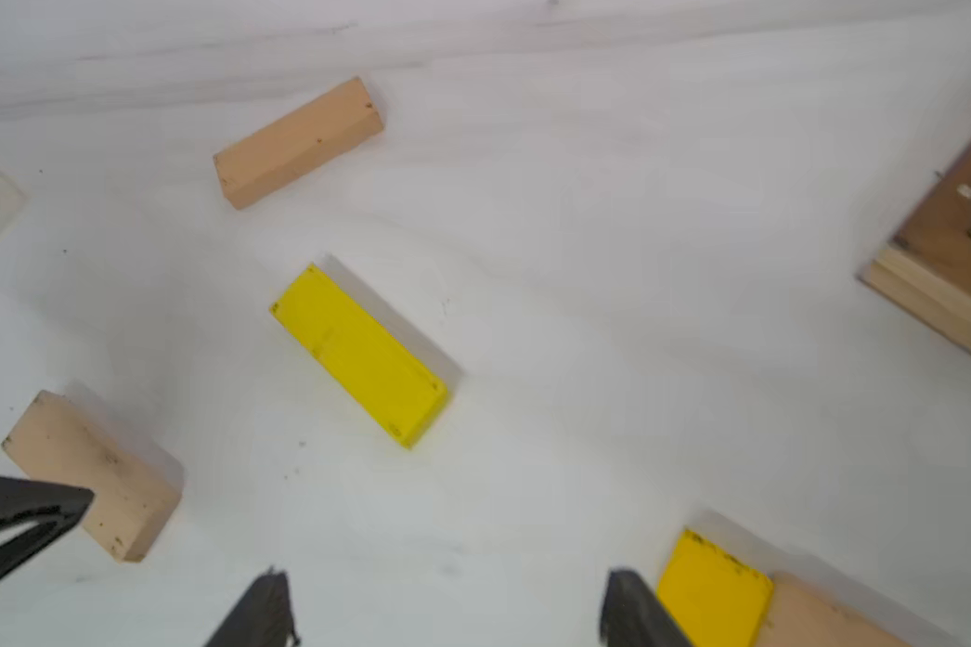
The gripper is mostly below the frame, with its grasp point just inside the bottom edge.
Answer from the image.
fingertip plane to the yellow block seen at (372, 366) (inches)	6.0
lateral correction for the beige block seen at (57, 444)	left
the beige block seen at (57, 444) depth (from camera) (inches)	10.9
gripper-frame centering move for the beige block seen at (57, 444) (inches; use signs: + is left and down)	[6.8, 4.1]
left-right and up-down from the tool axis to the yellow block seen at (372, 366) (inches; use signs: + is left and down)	[1.2, 2.6]
